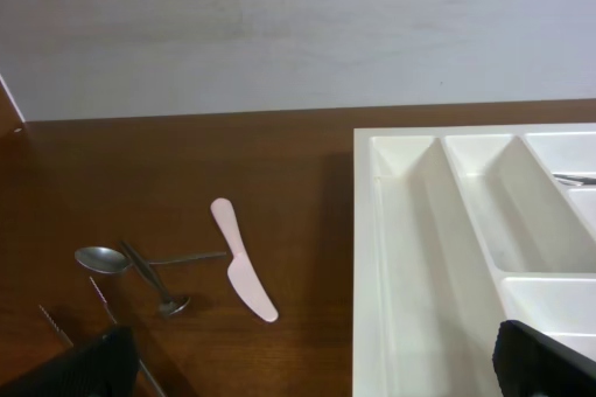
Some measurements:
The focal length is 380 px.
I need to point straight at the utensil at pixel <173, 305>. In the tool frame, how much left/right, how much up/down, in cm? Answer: 11.7 to the left, 13.0 down
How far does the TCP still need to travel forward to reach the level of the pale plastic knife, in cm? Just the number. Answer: 19.2
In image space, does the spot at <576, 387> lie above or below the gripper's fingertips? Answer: Below.
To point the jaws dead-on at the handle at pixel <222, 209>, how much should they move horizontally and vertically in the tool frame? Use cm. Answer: 10.3 to the left, 10.6 down
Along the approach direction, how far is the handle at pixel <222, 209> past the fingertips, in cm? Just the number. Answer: 29.0
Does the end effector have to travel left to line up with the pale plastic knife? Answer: Yes.
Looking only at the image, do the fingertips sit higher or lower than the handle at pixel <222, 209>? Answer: Lower.
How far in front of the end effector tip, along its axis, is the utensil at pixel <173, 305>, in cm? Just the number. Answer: 16.6
